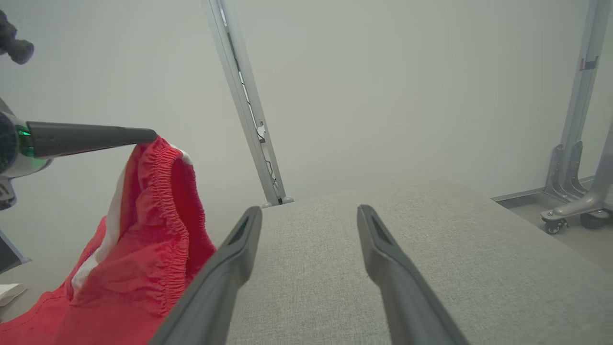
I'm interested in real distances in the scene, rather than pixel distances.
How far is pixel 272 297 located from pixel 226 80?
1.922ft

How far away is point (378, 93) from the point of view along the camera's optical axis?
2.252ft

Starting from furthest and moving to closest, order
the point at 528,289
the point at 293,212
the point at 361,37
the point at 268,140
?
the point at 268,140, the point at 361,37, the point at 293,212, the point at 528,289

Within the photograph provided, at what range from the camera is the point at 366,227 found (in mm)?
92

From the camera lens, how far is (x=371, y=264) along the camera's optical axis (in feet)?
0.274

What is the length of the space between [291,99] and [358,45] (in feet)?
0.763

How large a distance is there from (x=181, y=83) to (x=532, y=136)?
1103 millimetres

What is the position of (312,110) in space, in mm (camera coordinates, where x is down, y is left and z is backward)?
(-182, -18, -700)

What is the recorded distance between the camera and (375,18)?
2.010 feet

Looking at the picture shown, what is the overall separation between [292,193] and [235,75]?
0.405 metres

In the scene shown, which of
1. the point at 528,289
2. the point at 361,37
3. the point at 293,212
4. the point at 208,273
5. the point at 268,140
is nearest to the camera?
the point at 208,273

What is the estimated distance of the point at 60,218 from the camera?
2.458 feet

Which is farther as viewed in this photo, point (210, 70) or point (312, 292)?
point (210, 70)

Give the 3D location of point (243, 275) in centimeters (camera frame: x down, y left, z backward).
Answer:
(3.6, 2.2, -8.3)

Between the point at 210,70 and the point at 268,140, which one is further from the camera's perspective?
the point at 268,140

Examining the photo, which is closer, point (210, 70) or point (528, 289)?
point (528, 289)

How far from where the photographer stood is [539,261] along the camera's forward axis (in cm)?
24.2

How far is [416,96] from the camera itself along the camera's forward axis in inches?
27.29

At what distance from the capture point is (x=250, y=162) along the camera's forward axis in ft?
2.448

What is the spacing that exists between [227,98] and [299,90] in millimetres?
205

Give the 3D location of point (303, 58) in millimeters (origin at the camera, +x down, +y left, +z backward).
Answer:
(-312, 7, -645)

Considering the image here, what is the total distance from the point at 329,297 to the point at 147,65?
716 mm

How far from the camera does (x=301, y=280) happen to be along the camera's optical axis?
0.278 m
